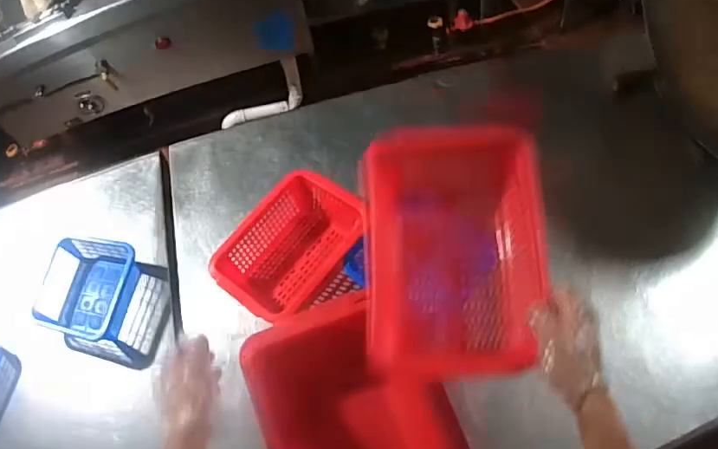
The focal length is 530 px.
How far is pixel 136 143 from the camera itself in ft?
6.243

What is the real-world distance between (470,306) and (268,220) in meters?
0.370

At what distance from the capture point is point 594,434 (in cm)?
43.5

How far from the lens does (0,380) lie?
0.778m

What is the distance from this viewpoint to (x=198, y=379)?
0.547 metres

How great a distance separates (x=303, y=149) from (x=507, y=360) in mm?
557

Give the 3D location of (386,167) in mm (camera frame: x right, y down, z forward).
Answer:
(33, -65, 609)

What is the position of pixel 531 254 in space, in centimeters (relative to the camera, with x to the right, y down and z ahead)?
(18.6, 3.0, 54.7)

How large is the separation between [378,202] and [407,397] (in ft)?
0.755

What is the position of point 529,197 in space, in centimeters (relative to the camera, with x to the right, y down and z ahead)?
(18.9, -3.1, 56.4)

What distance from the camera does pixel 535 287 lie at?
0.542 metres

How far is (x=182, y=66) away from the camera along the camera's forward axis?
1.631 metres

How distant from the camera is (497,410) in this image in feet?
2.336

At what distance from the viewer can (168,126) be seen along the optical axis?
188.4 centimetres

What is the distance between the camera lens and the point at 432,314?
621 millimetres
